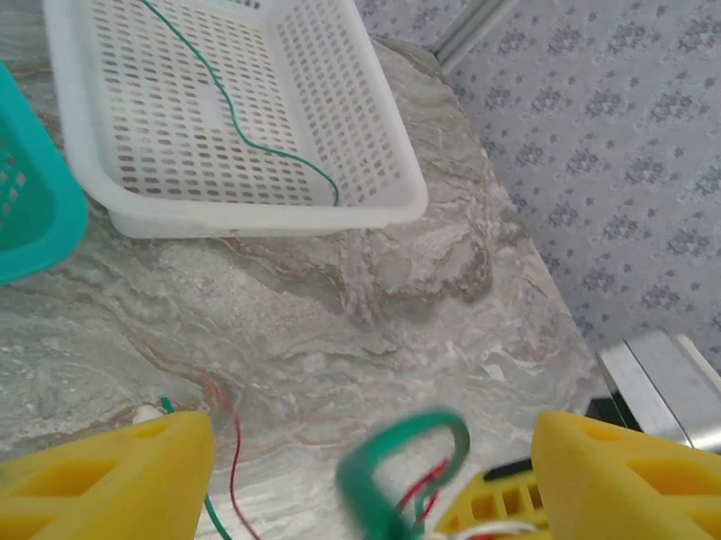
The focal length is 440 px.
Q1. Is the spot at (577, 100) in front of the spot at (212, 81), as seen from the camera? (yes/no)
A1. no

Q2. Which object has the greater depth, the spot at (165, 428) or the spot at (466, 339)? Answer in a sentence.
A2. That's the spot at (466, 339).

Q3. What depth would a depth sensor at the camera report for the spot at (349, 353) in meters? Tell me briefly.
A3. Approximately 0.397 metres.

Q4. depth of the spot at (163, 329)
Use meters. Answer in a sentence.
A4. It's about 0.313 metres away.

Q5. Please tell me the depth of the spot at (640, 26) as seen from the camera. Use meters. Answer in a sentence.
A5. The spot at (640, 26) sits about 0.591 metres away.

